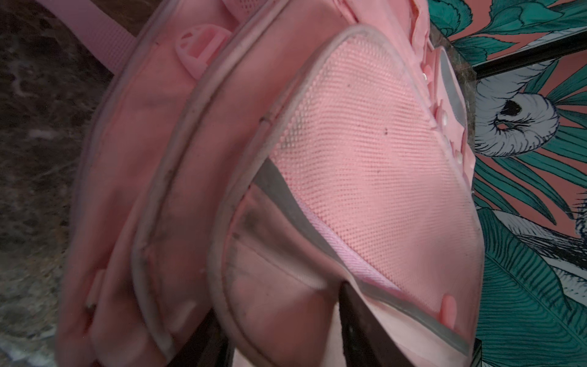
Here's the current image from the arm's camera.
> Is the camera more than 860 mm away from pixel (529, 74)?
no
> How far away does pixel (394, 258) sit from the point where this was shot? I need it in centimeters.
Approximately 12.2 cm.
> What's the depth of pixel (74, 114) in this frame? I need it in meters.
0.109 m.
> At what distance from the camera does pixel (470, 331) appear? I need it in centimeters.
17.1 cm.
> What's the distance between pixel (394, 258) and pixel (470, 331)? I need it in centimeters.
Somewhere around 12.6 cm.
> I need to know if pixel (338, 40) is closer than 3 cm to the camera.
no
